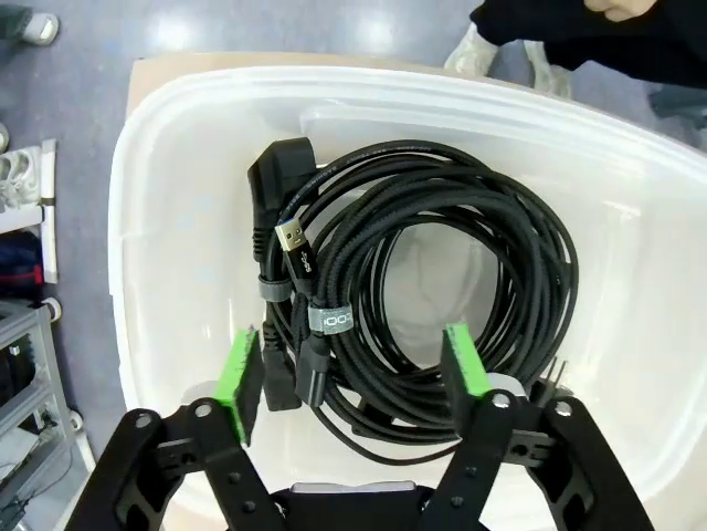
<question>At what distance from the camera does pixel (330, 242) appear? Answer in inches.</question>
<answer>~7.7 inches</answer>
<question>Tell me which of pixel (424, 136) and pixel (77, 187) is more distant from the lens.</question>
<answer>pixel (77, 187)</answer>
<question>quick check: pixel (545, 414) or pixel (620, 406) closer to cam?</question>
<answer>pixel (545, 414)</answer>
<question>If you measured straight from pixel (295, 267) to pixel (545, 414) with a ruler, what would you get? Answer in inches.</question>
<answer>~5.2 inches</answer>
